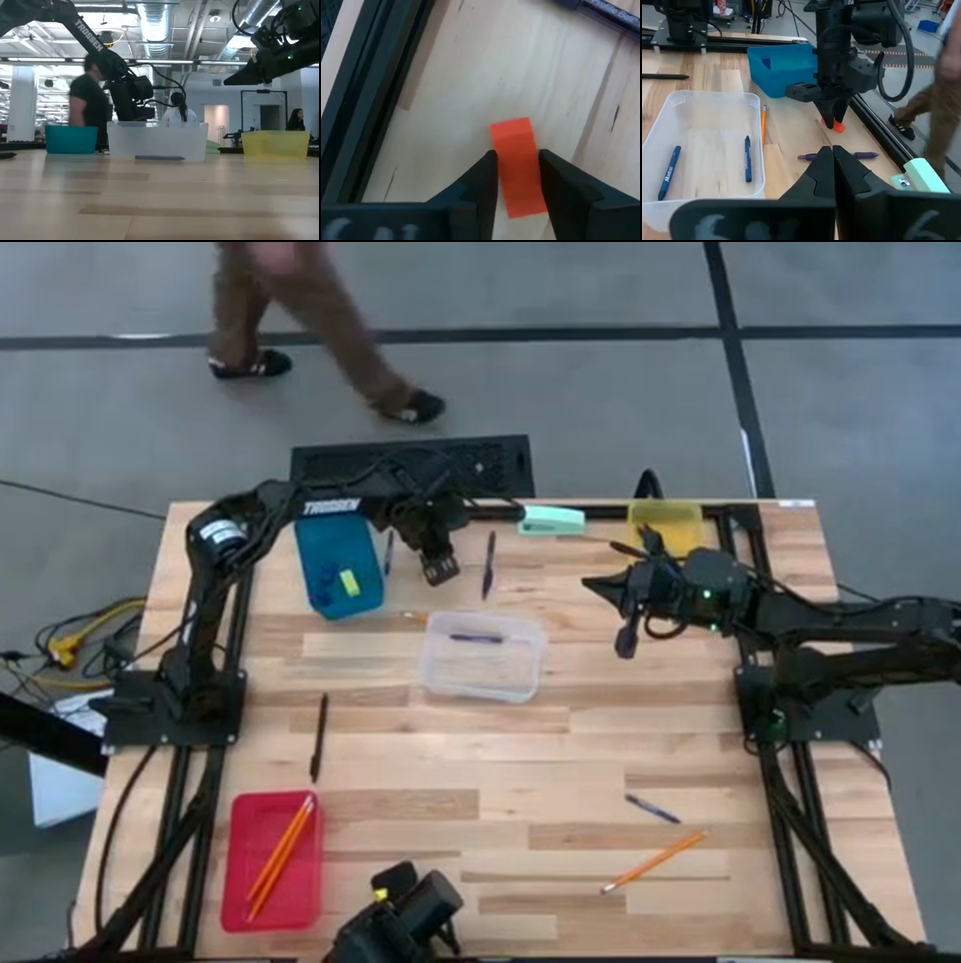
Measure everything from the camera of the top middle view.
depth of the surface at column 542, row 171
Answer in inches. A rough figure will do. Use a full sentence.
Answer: The camera sees the surface at column 542, row 171 at a depth of 4 inches.
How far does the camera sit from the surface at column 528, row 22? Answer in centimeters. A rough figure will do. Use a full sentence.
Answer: The surface at column 528, row 22 has a depth from the camera of 8 centimeters.
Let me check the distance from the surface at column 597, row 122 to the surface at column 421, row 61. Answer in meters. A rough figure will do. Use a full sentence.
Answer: The distance from the surface at column 597, row 122 to the surface at column 421, row 61 is 0.08 meters.
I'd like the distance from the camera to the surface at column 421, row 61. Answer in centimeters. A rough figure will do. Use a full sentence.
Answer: The camera is separated from the surface at column 421, row 61 by 9 centimeters.
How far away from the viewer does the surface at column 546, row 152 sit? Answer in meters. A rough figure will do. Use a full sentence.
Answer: From the viewpoint of this photo, the surface at column 546, row 152 is 0.09 meters away.
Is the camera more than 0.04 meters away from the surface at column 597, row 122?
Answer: yes
